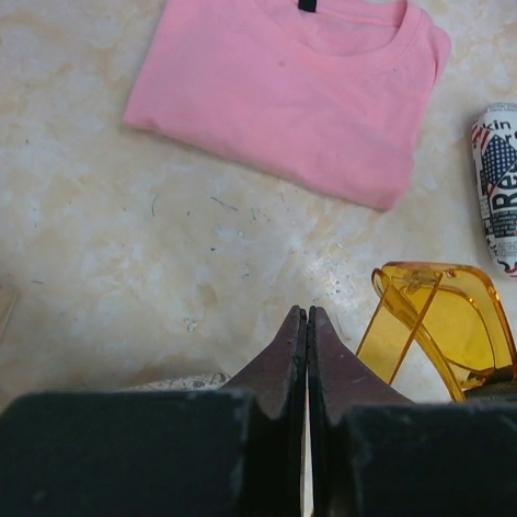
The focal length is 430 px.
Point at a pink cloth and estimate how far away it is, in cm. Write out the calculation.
Location: (309, 98)
Edge pixels: (155, 33), (422, 115)
Apparent size = √((422 - 155)² + (115 - 33)²) = 279 px
Actual size ≈ 23.2 cm
Depth = focal length × actual size / apparent size = 430 × 23.2 / 279 = 35.8 cm
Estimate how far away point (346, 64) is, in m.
0.364
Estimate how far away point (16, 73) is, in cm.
33.7
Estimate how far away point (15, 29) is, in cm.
34.1
